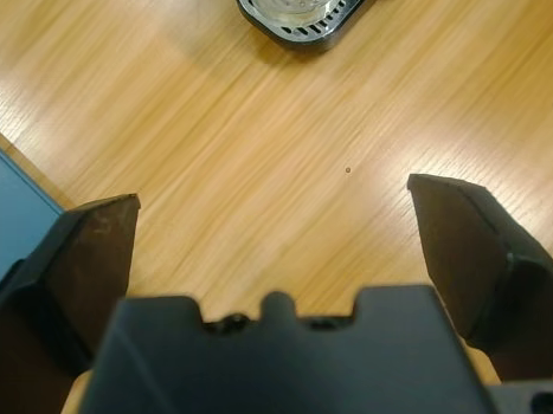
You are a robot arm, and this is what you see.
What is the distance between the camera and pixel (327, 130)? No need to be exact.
0.25 meters
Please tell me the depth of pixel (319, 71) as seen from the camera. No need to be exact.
0.26 meters
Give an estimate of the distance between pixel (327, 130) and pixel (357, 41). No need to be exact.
0.07 meters
